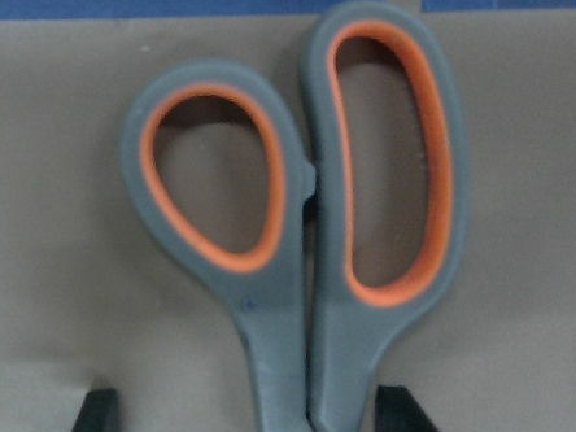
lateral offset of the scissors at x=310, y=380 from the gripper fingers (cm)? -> right: 1.5 centimetres
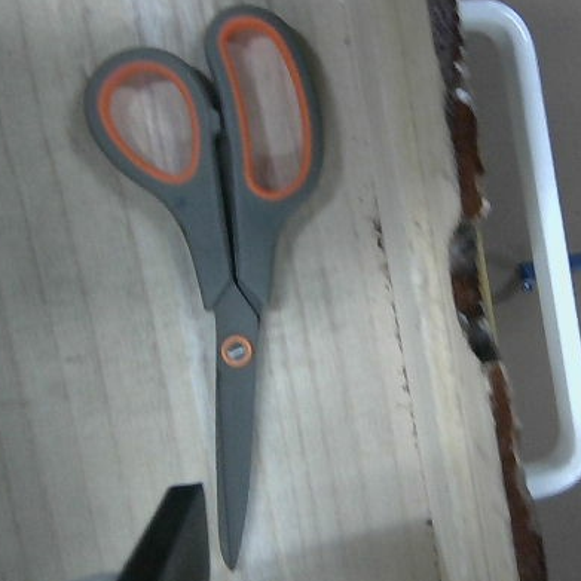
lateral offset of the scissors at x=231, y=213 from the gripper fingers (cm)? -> left: 5.8 centimetres
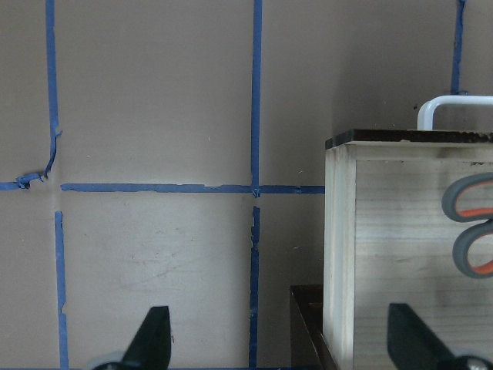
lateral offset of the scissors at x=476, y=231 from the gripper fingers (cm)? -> right: 19.8 centimetres
